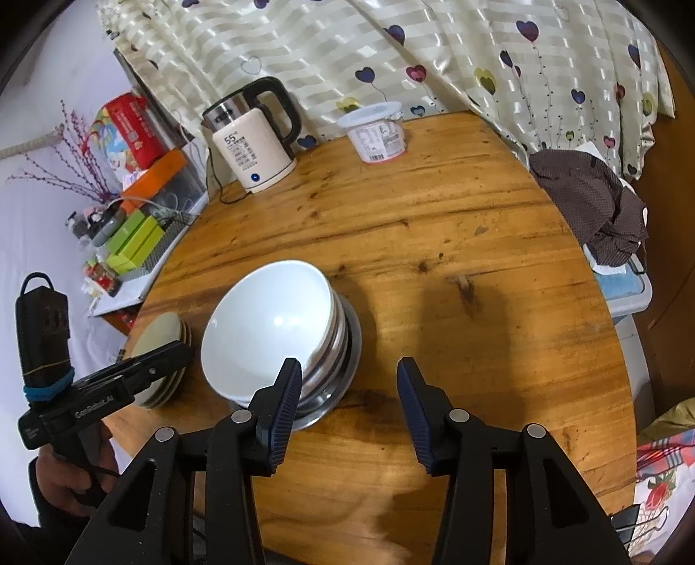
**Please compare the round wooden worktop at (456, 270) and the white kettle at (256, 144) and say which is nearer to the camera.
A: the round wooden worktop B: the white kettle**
A

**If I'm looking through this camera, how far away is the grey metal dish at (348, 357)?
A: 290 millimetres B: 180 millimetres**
B

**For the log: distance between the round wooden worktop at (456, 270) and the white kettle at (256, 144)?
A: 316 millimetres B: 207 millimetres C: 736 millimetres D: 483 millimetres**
D

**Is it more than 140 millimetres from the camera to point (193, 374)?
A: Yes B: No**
A

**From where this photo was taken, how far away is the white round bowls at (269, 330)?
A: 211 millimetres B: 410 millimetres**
A

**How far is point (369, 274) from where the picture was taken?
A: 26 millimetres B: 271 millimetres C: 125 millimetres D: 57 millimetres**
B

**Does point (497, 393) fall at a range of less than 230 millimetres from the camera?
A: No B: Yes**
B

